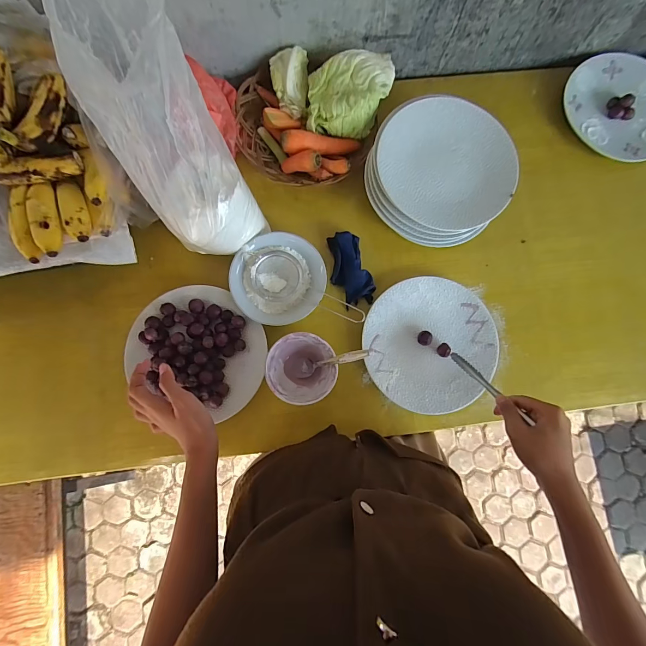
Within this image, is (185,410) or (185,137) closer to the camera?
(185,137)

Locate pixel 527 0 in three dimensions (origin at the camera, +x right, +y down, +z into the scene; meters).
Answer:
(0.308, -0.484, 0.517)

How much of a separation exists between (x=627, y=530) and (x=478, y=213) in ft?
5.13

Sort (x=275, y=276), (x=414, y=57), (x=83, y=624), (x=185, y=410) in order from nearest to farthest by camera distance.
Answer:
(x=185, y=410)
(x=275, y=276)
(x=414, y=57)
(x=83, y=624)

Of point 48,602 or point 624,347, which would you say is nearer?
point 624,347

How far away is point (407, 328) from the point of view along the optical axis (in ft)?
1.76

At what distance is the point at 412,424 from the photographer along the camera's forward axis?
0.53 metres

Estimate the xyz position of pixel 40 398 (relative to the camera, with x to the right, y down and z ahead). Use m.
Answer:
(-0.428, 0.114, 0.521)

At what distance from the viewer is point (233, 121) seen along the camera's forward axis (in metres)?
0.52

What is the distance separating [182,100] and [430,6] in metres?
0.43

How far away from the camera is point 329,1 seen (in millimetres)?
480

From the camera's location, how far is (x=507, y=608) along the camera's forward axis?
0.18 meters

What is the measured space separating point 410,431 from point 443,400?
0.07 m

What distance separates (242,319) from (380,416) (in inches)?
9.90

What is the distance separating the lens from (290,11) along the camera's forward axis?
0.48 meters

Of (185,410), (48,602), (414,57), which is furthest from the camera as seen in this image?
(48,602)

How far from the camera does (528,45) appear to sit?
59.6cm

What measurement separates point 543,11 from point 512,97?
11.5cm

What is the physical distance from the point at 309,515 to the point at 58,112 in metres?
0.50

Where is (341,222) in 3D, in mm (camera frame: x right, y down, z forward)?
(30, -166, 569)

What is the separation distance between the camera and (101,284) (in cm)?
54.0

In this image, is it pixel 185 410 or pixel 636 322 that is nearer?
pixel 185 410

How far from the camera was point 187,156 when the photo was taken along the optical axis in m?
0.38
